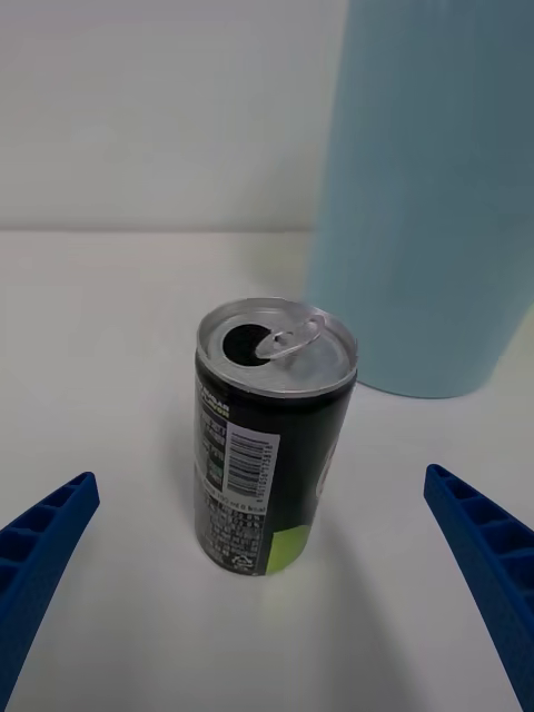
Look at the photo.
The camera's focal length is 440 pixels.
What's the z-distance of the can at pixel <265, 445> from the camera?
5.2 in

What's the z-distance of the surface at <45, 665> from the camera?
5.8 in

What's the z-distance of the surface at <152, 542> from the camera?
7.5 in

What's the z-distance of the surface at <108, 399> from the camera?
10.4 in

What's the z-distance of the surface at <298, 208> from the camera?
18.8 in

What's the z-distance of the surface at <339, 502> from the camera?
8.5 in

